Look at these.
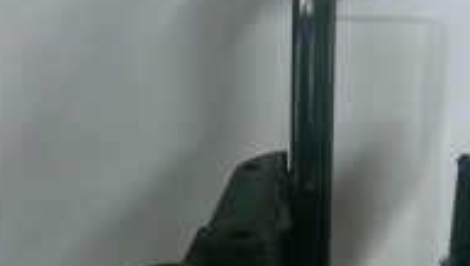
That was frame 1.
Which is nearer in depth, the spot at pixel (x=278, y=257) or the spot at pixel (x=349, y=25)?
spot at pixel (x=278, y=257)

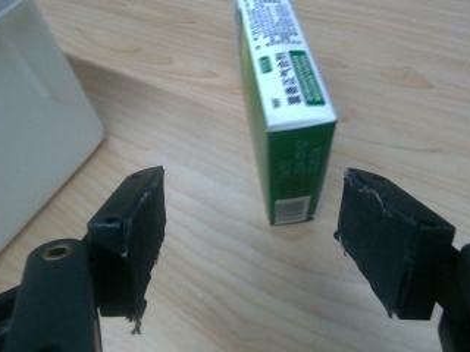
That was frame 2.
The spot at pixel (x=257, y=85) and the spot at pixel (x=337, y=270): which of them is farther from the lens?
spot at pixel (x=337, y=270)

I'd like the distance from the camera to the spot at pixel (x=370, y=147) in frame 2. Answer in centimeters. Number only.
23.0

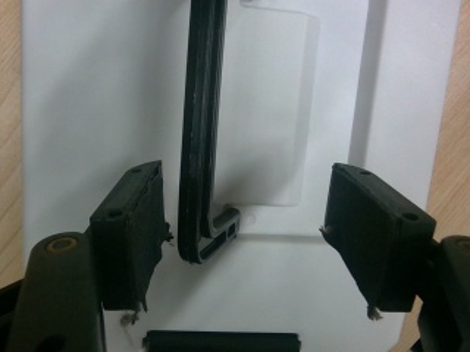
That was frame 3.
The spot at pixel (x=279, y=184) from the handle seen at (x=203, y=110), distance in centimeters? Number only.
6.4

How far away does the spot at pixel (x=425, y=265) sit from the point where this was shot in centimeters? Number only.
7.3

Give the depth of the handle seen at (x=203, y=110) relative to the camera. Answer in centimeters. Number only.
8.9

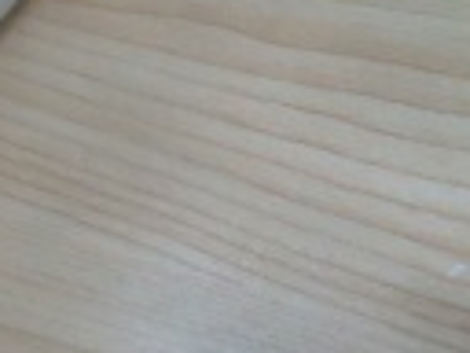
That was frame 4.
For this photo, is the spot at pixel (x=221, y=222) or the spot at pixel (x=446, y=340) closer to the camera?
spot at pixel (x=446, y=340)

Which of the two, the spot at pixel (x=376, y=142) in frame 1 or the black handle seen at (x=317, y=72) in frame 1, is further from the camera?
spot at pixel (x=376, y=142) in frame 1

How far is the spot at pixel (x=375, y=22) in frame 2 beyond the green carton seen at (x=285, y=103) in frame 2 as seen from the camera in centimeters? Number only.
17.8

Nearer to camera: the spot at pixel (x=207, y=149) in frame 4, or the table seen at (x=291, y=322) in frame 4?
table seen at (x=291, y=322) in frame 4

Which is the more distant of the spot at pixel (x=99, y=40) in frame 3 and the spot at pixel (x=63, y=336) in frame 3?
spot at pixel (x=99, y=40) in frame 3

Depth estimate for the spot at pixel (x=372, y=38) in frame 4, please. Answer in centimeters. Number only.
19.5

